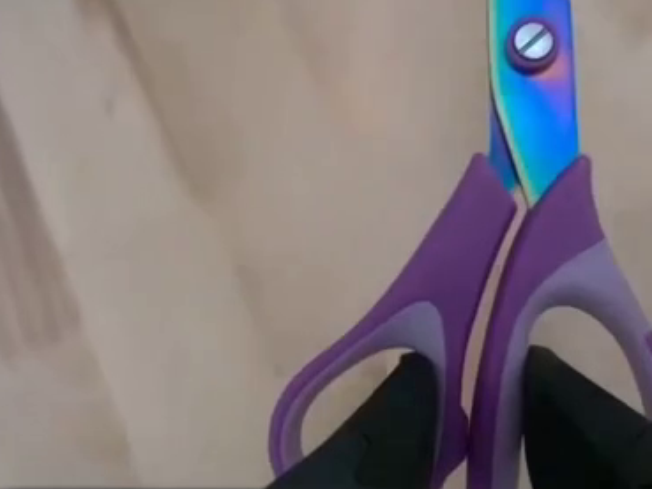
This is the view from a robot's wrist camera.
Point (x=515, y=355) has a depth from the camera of ninety-four millimetres.
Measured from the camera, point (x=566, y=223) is ninety-three millimetres away.
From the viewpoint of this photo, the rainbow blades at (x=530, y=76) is ninety-three millimetres away.
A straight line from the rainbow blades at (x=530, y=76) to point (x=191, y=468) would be one hundred thirty-eight millimetres long.
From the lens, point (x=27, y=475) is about one hundred seventy-seven millimetres away.
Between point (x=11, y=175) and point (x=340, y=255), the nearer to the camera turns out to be point (x=340, y=255).
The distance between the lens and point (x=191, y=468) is one hundred sixty-seven millimetres.
